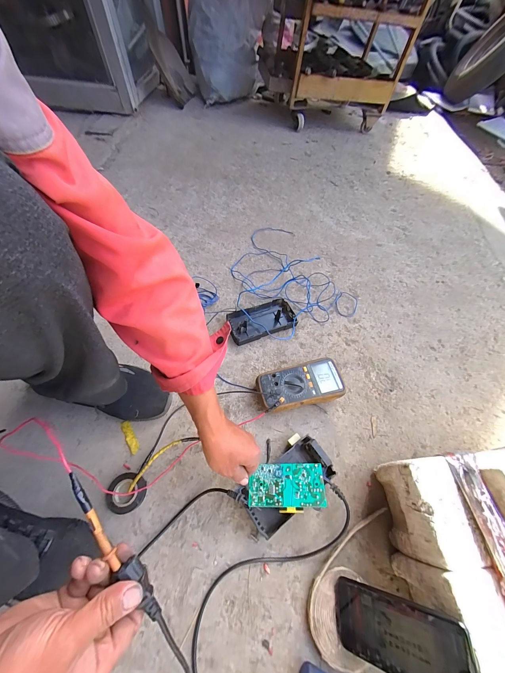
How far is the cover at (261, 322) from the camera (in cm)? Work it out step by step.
Opposite edges: (230, 334), (294, 313)
Actual size ≈ 17.2 cm
Size in the image = √((294 − 230)² + (334 − 313)²) = 67 px
Focal length ≈ 250 px
Depth = focal length × actual size / size in the image = 250 × 17.2 / 67 = 64.2 cm
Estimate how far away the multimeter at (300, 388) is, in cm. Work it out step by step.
Opposite edges: (259, 396), (340, 375)
Actual size ≈ 18.2 cm
Size in the image = √((340 − 259)² + (396 − 375)²) = 84 px
Depth = focal length × actual size / size in the image = 250 × 18.2 / 84 = 54.2 cm
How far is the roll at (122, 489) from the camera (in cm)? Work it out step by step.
Opposite edges: (125, 472), (125, 514)
Actual size ≈ 7.4 cm
Size in the image = 514 − 472 = 42 px
Depth = focal length × actual size / size in the image = 250 × 7.4 / 42 = 44.0 cm
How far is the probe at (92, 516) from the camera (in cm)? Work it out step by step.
Opposite edges: (70, 470), (116, 570)
Actual size ≈ 11.2 cm
Size in the image = √((116 − 70)² + (570 − 470)²) = 110 px
Depth = focal length × actual size / size in the image = 250 × 11.2 / 110 = 25.5 cm
